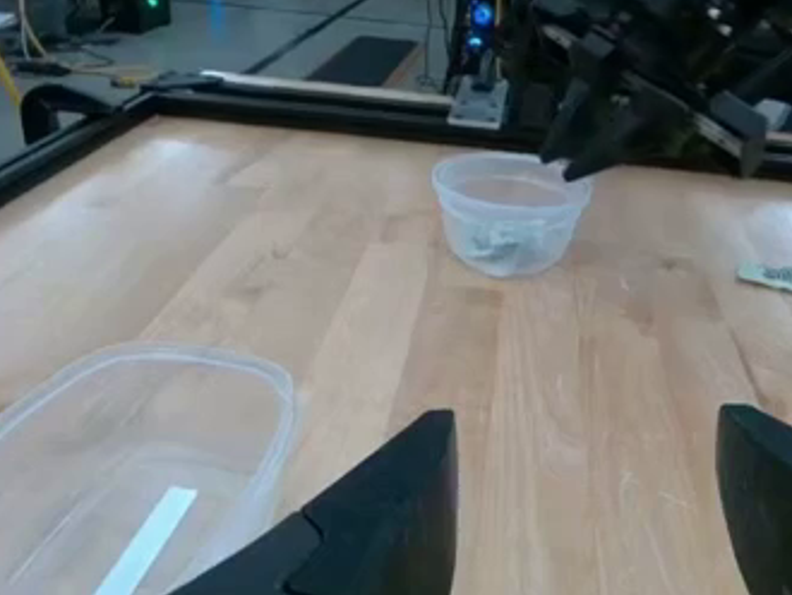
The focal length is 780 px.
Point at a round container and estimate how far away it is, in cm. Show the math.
Pixel: (522, 217)
Edges: (442, 215), (579, 215)
Size in the image = 579 - 442 = 137 px
Physical size: about 9.0 cm
Depth = focal length * physical size / size in the image = 780 * 9.0 / 137 = 51.2 cm
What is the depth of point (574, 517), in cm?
32.6
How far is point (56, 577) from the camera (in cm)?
27.5
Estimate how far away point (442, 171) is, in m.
0.526
